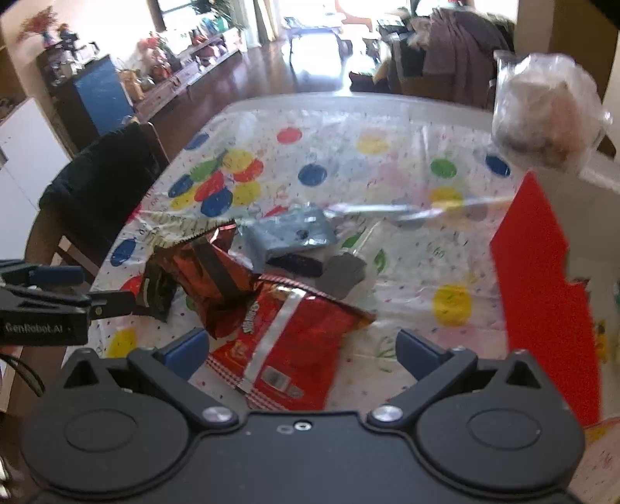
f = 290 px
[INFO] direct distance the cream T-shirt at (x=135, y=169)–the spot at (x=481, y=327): Can't see any cream T-shirt.
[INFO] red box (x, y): (x=543, y=279)
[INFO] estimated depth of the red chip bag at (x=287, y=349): 20.6 cm.
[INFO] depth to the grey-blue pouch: 26.5 cm.
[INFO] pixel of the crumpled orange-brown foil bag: (x=209, y=283)
